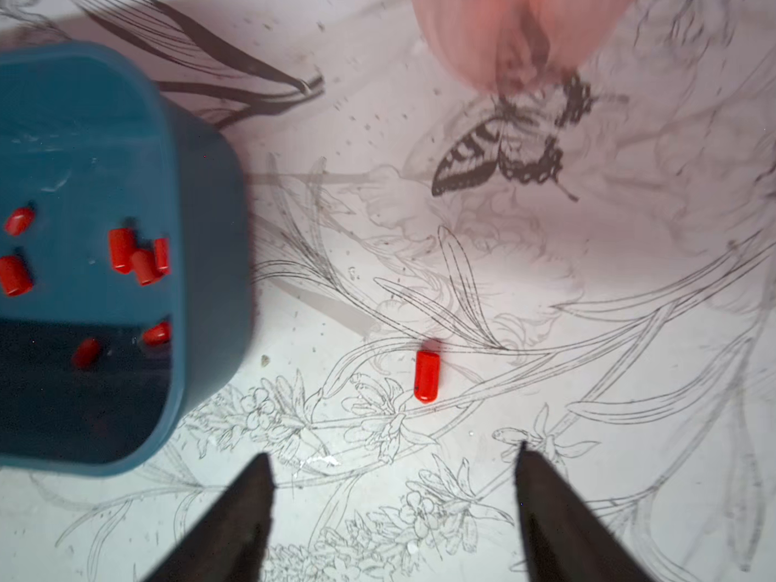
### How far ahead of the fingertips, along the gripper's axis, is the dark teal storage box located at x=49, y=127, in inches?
approximately 6.3 inches

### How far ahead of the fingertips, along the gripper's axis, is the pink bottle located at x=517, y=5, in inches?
approximately 5.6 inches

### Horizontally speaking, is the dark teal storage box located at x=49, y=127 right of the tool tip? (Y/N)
N

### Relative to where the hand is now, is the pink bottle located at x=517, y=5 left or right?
right

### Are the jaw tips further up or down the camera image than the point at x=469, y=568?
up

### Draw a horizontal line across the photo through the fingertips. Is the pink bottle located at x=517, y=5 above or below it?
above

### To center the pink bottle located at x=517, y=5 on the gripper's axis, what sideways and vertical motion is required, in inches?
right by 2.1 inches and up by 4.4 inches

